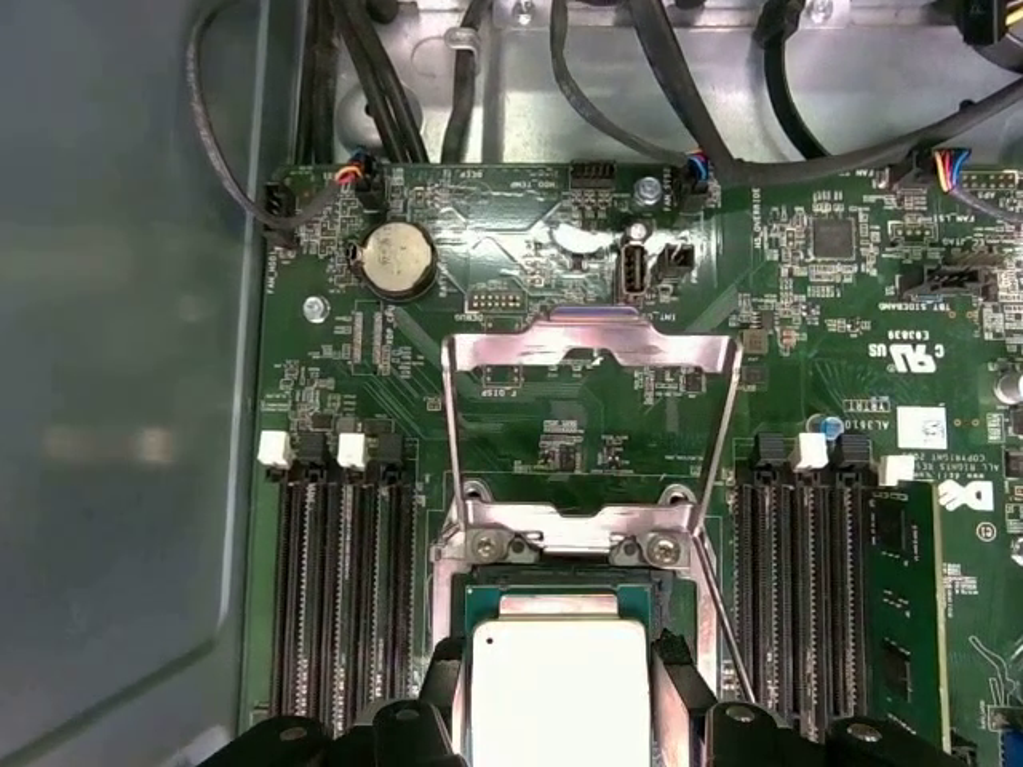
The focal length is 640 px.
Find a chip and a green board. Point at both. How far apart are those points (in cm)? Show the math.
Chip: pixel (833, 232), depth ≈ 17.7 cm
Green board: pixel (801, 272), depth ≈ 17.7 cm
Offset across the image ≈ 1.5 cm
Depth offset = 17.7 - 17.7 = 0.0 cm
Distance = sqrt(offset across the image^2 + depth offset^2) = sqrt(1.5^2 + 0.0^2) = 1.5 cm
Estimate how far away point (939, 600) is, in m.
0.135
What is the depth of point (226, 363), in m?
0.169
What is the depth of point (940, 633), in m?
0.135
